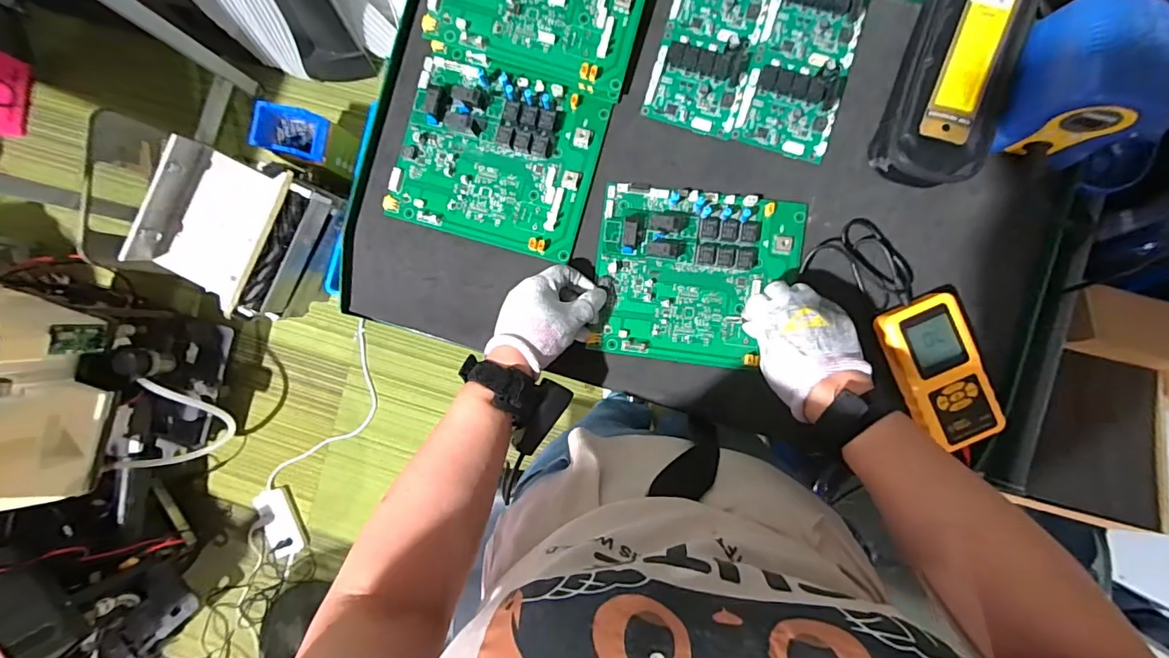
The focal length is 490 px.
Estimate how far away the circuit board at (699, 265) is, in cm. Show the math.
Endpoints: (597, 242), (798, 266)
Actual size ≈ 20.1 cm
Size in pixels = √((798 - 597)² + (266 - 242)²) = 202 px
Depth = focal length · actual size / size in pixels = 490 · 20.1 / 202 = 48.8 cm
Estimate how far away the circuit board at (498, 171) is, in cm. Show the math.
Endpoints: (405, 130), (592, 182)
Actual size ≈ 19.8 cm
Size in pixels = √((592 - 405)² + (182 - 130)²) = 194 px
Depth = focal length · actual size / size in pixels = 490 · 19.8 / 194 = 50.0 cm
